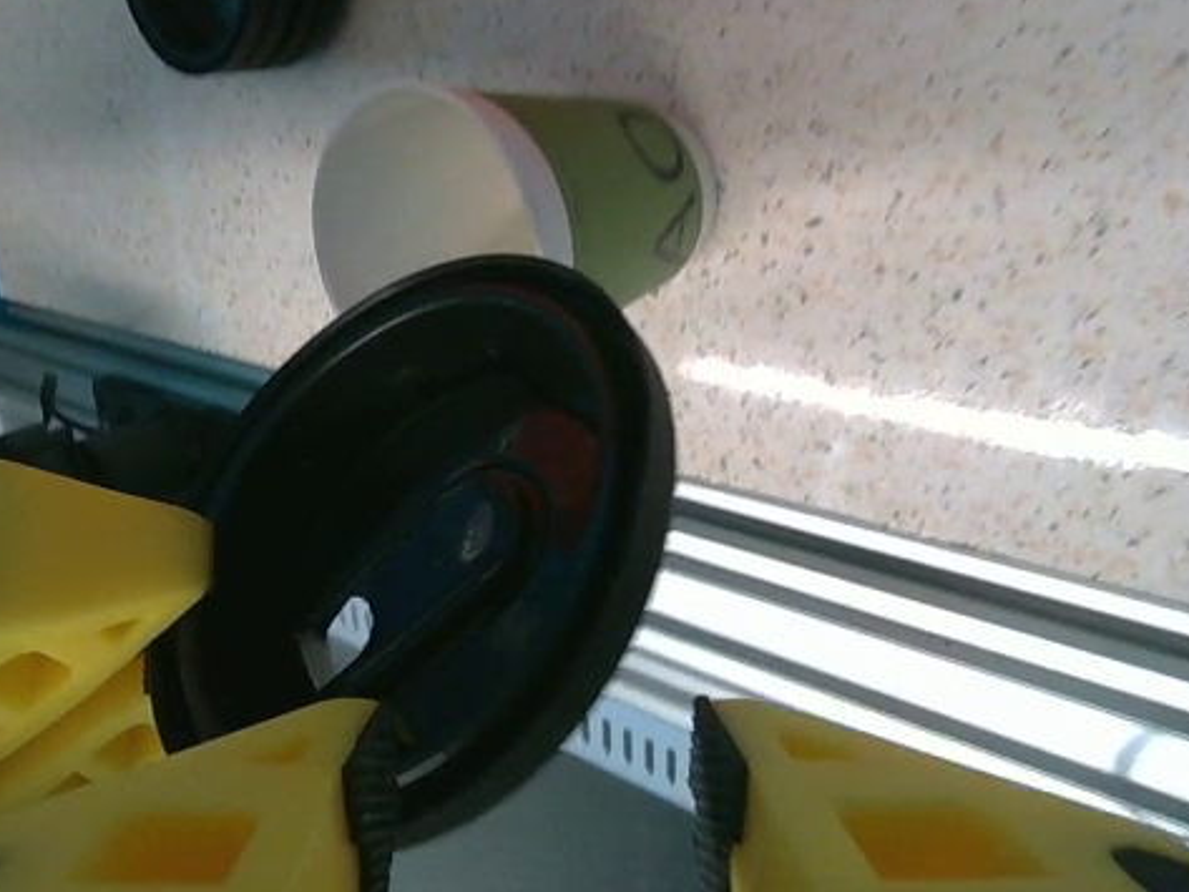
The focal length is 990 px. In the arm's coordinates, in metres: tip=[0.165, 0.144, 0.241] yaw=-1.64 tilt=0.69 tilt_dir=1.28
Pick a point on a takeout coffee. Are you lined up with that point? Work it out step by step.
Takeout coffee: at (586, 217)
Going straight down, the gripper lands at: (1080, 287)
Gap right in the picture ≈ -0.102 m
Gap up in the picture ≈ 0.021 m
Picture right, in the arm's axes = (cos(yaw), sin(yaw)) = (cos(-1.64), sin(-1.64)) = (-0.069, -0.998)
Picture up, in the arm's axes = (-sin(yaw), cos(yaw)) = (0.998, -0.069)
Move = gap right * picture right + gap up * picture up = -0.102 * (-0.069, -0.998) + 0.021 * (0.998, -0.069) = (0.028, 0.100) m
Goal = tip + move = (0.165, 0.144) + (0.028, 0.100) = (0.193, 0.244) m
Length of the move = sqrt(0.028^2 + 0.100^2) = 0.104 m
Lined up (within 0.02 m)? 0.104 >= 0.02, so no
